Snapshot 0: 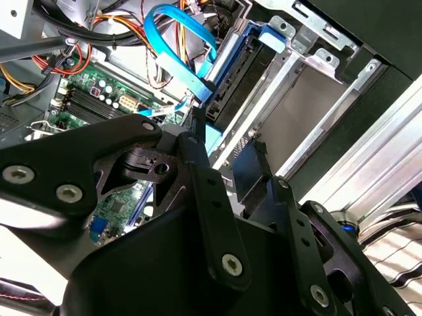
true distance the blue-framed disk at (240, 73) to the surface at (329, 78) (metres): 0.083
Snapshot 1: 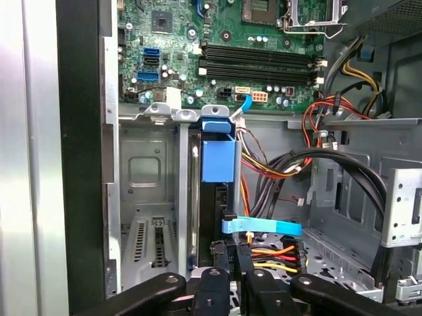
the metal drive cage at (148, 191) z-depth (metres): 0.313
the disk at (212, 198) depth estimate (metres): 0.172
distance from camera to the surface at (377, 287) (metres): 0.209
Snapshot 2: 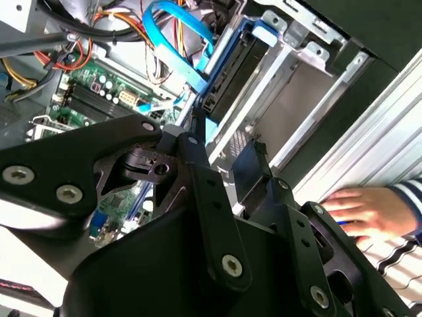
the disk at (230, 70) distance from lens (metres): 0.186
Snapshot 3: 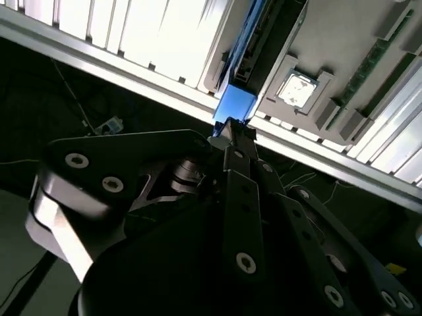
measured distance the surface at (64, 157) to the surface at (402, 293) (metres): 0.117
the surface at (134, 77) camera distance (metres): 0.322
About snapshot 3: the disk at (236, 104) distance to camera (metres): 0.168
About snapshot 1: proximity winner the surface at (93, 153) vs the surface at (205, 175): surface at (93, 153)
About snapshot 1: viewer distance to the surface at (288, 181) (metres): 0.352
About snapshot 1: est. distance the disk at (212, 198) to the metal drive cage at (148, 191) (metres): 0.161
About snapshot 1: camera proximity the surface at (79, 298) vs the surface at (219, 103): surface at (79, 298)
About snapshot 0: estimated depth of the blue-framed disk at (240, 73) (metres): 0.176
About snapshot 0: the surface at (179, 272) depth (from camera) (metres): 0.064
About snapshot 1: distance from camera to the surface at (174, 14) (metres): 0.280
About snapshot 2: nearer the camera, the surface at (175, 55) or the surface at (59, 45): surface at (175, 55)
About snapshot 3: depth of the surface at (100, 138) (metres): 0.087
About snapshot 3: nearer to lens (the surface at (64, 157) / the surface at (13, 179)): surface at (64, 157)
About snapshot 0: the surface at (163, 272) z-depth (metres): 0.062
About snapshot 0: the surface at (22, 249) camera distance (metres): 0.060
